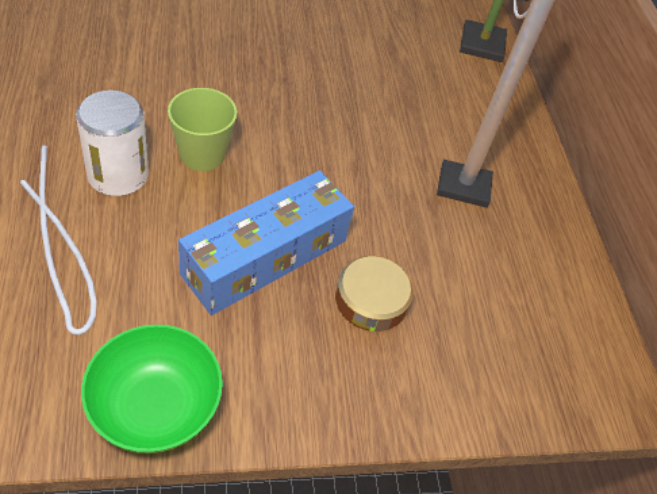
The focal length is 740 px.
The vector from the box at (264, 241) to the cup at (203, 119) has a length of 9.2in.
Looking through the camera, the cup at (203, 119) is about 37.1in away.
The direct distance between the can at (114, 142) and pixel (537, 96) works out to 25.1in.
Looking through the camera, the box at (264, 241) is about 31.3in away.
